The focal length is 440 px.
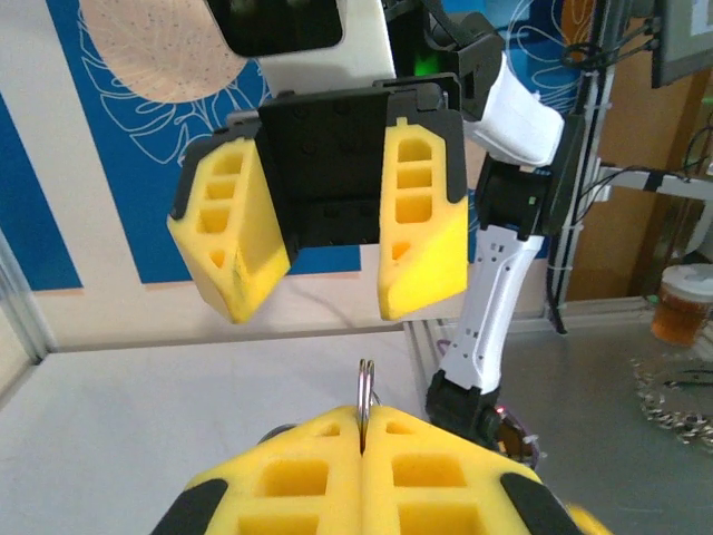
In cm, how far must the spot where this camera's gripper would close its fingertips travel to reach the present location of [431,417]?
49.5

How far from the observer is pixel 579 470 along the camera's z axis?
58.5cm

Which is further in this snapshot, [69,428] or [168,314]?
[168,314]

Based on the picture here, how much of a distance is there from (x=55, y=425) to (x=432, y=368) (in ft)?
2.065

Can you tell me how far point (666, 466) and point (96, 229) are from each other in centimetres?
96.0

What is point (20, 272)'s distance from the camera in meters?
0.803

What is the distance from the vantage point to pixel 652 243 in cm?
103.9

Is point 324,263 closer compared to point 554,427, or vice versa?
point 554,427

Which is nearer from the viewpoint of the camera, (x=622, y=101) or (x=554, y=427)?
(x=554, y=427)

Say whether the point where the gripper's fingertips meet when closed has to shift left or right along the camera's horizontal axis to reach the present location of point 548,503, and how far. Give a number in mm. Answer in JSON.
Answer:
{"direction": "right", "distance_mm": 24}

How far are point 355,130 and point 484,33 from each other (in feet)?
0.532

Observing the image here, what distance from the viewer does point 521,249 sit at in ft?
1.527

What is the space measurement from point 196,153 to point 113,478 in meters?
0.634

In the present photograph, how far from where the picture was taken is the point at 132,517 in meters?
0.561

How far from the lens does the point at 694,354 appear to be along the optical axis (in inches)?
29.85

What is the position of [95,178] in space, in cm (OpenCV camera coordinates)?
(-43.9, -14.7, 72.9)

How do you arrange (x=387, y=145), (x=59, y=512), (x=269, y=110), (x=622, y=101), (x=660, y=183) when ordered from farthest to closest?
1. (x=622, y=101)
2. (x=660, y=183)
3. (x=59, y=512)
4. (x=269, y=110)
5. (x=387, y=145)

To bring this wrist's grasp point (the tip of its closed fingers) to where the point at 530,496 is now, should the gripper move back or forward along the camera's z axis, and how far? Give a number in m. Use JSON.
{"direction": "back", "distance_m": 0.034}

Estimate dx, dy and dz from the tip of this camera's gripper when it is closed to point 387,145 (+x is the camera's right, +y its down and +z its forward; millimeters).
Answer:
(8, -74, 49)

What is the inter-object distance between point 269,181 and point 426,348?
0.691 meters

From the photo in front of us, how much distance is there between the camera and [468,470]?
0.219 feet

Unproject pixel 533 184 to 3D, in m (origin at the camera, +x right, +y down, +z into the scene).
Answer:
(0.181, -0.085, 0.449)

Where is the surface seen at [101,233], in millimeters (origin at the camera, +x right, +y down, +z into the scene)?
(-455, -59, 776)

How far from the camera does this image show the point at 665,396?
0.654 m

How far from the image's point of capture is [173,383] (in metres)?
0.769

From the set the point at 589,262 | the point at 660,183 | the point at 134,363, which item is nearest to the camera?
the point at 660,183

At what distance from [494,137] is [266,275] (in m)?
0.277
